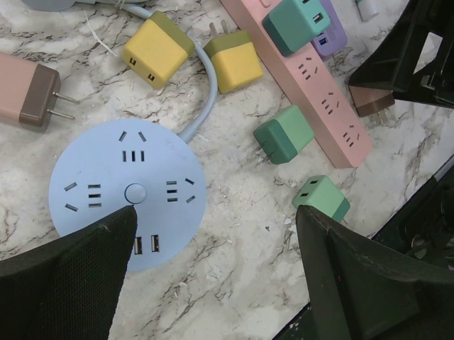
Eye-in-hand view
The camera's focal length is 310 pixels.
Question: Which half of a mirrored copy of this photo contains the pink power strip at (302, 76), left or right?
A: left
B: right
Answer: A

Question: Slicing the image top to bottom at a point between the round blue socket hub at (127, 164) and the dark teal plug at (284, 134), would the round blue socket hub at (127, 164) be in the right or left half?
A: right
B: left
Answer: B

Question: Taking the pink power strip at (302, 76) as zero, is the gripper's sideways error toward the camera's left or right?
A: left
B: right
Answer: A

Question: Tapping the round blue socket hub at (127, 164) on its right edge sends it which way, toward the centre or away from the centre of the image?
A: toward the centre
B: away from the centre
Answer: B

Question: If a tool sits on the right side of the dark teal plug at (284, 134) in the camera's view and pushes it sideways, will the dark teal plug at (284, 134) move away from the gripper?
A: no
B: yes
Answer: A

